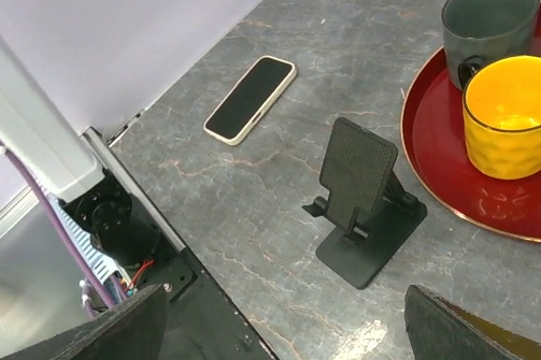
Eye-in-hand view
The distance separating the stand @ column 358, row 184 from the fingertips is 9.1 inches.
The axial distance from the jaws to the yellow cup @ column 518, row 100 is 11.3 inches.
With respect to the fingers, the yellow cup @ column 518, row 100 is located on the right.
